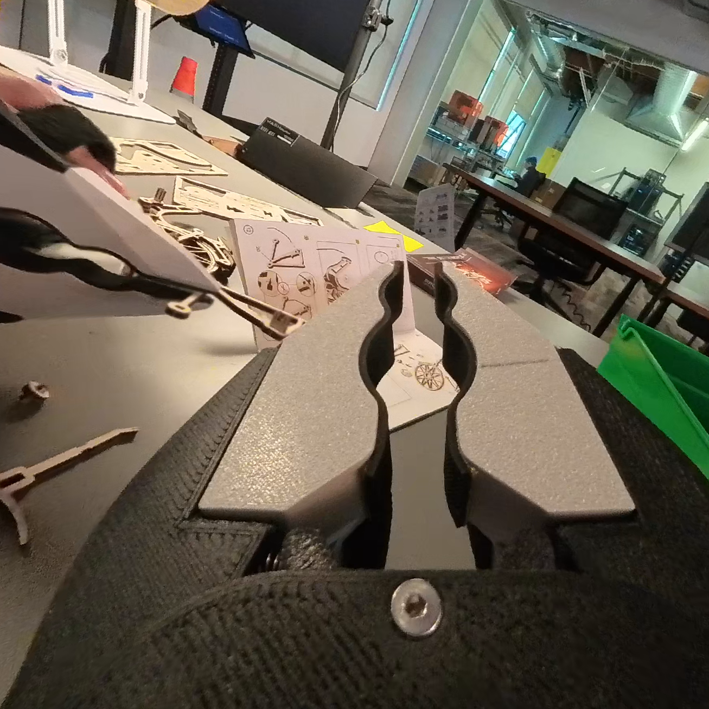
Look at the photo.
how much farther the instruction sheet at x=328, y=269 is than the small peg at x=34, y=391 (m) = 0.129
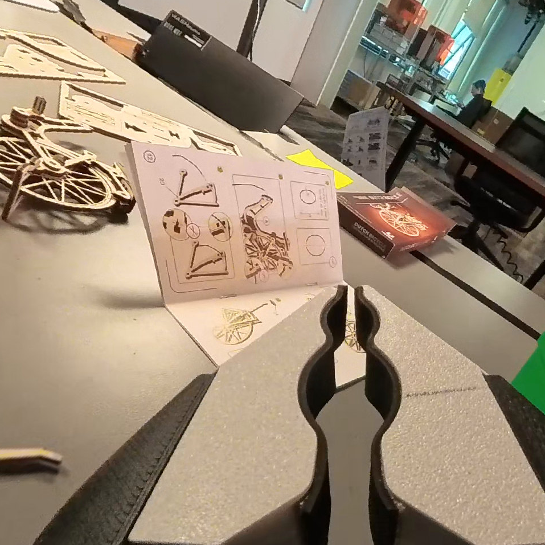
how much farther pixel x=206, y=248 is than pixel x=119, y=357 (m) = 0.068
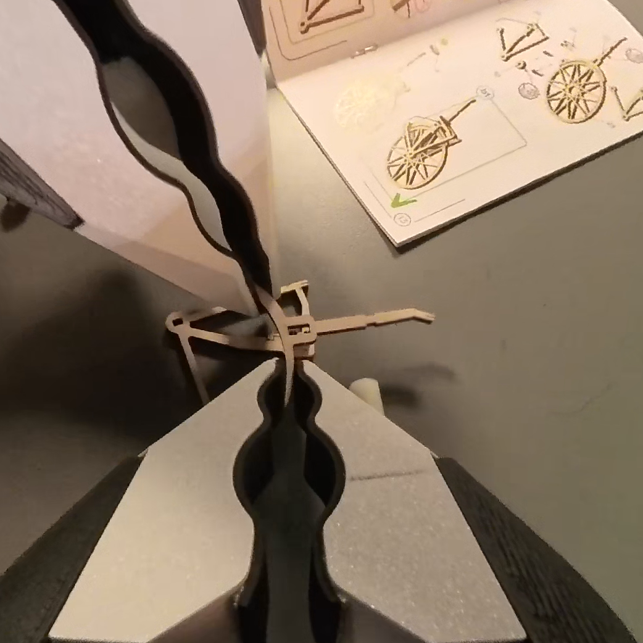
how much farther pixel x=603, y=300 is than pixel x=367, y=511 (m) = 0.111
